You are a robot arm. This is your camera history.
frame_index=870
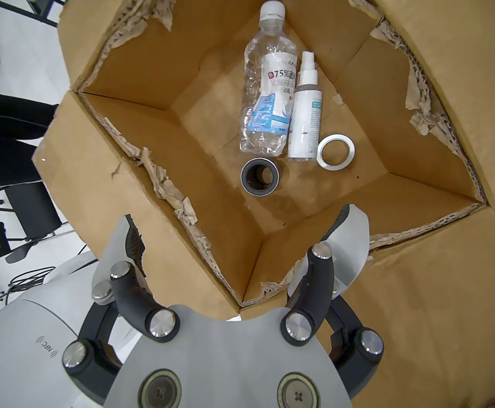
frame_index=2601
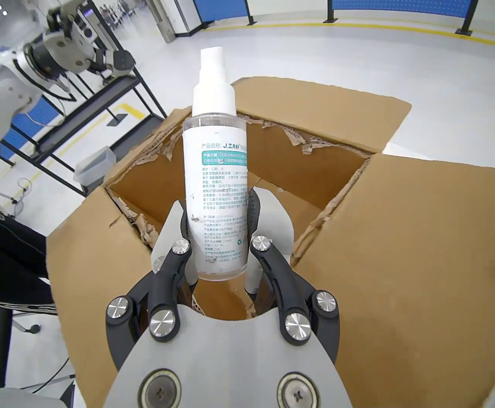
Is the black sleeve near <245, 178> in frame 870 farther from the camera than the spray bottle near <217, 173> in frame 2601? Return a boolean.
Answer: true
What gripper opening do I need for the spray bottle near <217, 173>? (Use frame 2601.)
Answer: 3 centimetres
